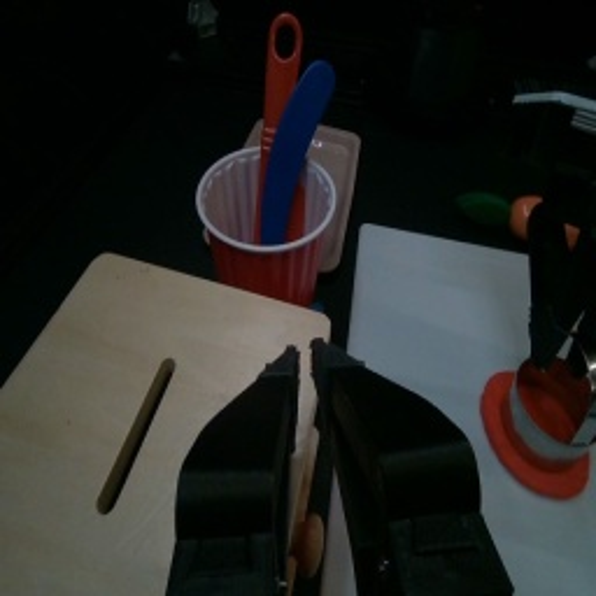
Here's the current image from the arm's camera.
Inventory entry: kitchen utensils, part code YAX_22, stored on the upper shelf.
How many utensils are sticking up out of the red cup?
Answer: There are two utensils sticking up out of the red cup.
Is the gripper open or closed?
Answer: Nearly closed
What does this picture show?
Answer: A dim view of a dark surface holding a pale wooden board, a white board and a red cup with utensils in it, with a black gripper in front.
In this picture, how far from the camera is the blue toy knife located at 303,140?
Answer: The camera is 269 mm from the blue toy knife located at 303,140.
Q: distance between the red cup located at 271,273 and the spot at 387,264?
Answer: Somewhere around 165 mm.
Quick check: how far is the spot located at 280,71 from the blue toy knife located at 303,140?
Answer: I get 40 mm.
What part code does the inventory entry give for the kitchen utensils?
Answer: The part code is YAX_22.
